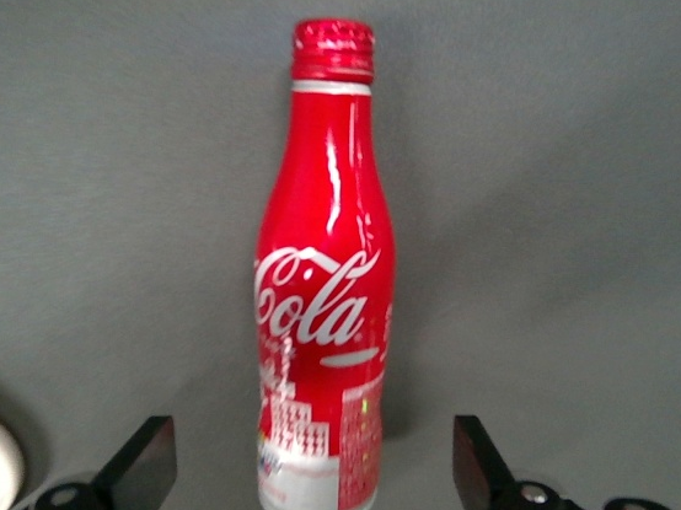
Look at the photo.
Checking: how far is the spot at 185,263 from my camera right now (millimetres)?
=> About 203 millimetres.
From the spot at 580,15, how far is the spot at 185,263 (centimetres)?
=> About 19.1 centimetres.
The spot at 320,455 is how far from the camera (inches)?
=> About 6.5 inches.
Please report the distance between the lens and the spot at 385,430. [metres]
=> About 0.232 metres.
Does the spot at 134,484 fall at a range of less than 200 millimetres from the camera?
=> Yes.
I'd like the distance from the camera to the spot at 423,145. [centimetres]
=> About 19.8 centimetres.
